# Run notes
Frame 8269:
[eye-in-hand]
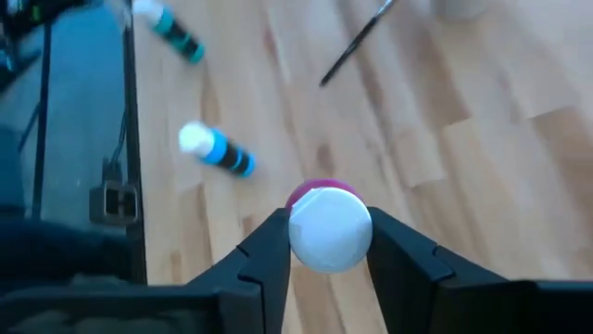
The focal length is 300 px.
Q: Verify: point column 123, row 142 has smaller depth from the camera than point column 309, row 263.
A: nope
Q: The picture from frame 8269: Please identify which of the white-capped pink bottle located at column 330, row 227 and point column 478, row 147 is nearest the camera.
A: white-capped pink bottle located at column 330, row 227
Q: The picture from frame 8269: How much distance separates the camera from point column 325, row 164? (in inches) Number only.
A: 12.9
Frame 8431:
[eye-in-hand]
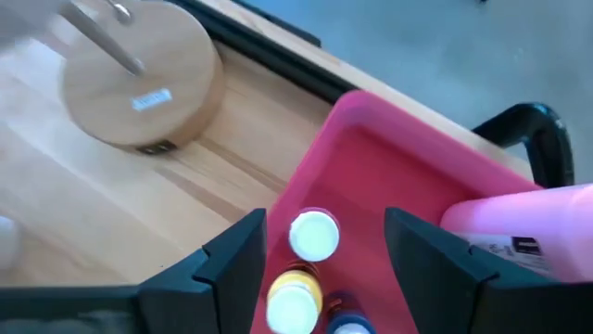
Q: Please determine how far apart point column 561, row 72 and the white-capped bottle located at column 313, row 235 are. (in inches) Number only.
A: 59.9
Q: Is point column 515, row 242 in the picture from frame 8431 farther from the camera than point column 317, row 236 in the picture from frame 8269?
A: yep
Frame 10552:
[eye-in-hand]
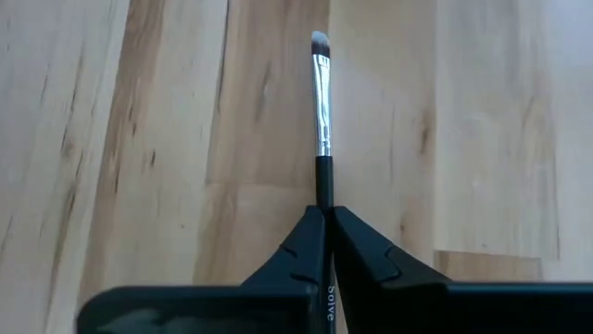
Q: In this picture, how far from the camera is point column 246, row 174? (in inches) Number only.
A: 3.3
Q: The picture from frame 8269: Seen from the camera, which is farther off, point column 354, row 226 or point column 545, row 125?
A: point column 545, row 125
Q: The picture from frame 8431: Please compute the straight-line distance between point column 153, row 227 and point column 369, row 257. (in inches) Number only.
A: 7.6
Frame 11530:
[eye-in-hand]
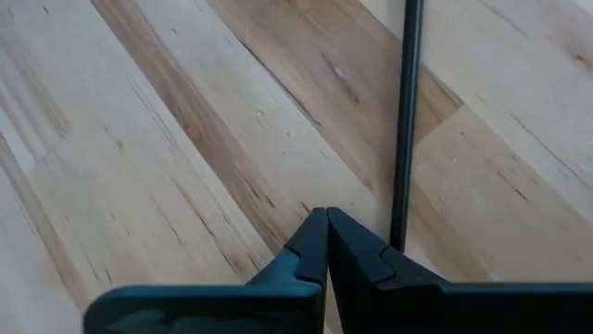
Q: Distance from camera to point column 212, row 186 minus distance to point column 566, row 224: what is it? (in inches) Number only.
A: 1.1
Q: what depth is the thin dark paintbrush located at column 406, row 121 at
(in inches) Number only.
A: 4.0
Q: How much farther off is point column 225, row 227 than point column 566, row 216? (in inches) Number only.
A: 1.1
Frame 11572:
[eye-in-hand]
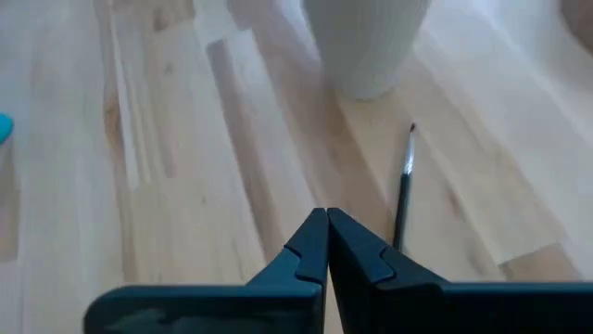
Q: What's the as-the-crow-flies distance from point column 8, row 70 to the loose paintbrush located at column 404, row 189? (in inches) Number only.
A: 15.7
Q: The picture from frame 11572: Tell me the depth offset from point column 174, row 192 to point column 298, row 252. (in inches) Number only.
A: -6.2
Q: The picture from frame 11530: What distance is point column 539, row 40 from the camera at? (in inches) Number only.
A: 3.8
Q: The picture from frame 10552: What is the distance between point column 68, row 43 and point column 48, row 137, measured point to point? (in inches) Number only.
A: 1.1
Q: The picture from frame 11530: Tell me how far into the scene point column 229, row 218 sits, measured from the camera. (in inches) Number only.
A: 4.7
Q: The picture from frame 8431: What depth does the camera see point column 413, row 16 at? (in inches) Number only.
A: 49.4
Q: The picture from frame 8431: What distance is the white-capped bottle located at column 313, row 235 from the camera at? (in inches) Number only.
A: 6.4
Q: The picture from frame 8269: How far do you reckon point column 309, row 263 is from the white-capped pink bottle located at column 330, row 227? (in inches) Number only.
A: 0.5
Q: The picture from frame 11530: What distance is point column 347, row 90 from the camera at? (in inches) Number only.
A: 4.3
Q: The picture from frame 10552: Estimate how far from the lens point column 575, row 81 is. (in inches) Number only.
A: 3.3
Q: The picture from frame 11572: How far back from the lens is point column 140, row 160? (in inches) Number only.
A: 9.5
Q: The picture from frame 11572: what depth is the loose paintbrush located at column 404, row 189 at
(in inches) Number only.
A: 7.9
